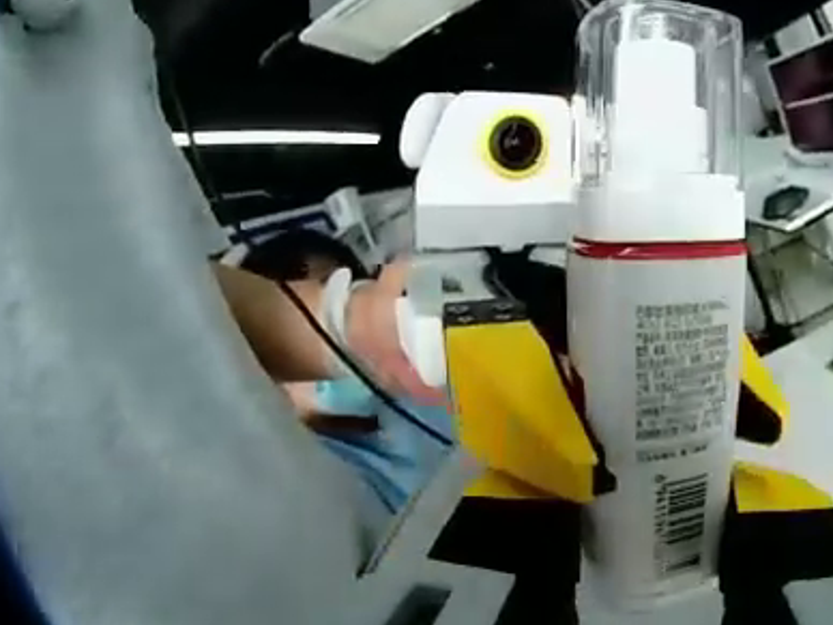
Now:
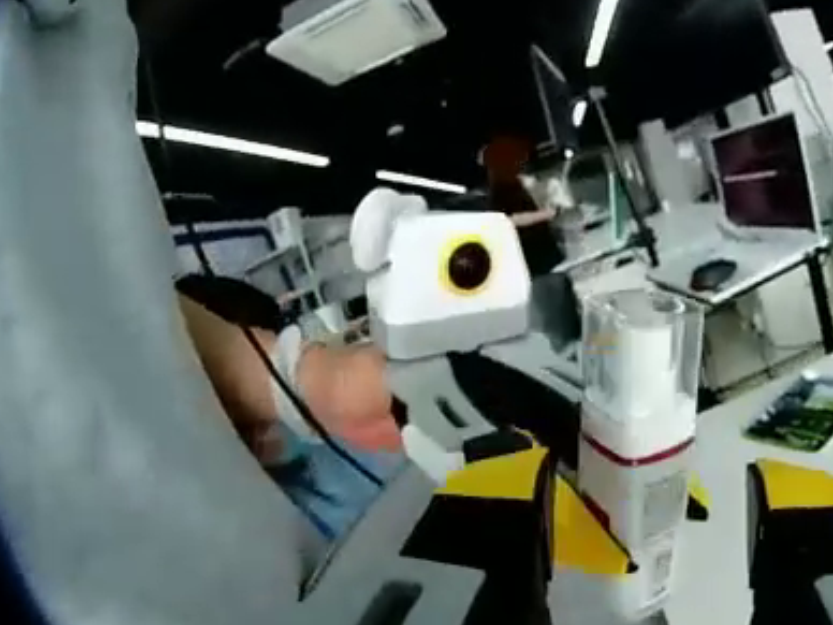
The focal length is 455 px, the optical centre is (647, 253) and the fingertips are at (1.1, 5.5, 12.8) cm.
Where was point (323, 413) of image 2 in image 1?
[369, 358]
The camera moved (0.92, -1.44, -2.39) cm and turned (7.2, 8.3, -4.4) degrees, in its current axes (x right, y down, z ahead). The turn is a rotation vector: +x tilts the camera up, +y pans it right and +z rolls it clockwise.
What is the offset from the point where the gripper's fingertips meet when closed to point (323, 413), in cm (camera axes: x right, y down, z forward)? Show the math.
Same point in image 1: (369, 358)
Lens distortion: too large to triangulate
Estimated depth ≈ 20.6 cm
Right of the camera ≈ -19.2 cm
Down from the camera ≈ 9.5 cm
Offset = (right, down, depth) − fingertips = (-19.2, 9.5, 20.6) − (1.1, 5.5, 12.8) = (-20.3, 4.0, 7.8) cm
Is that point where the fingertips would close? no
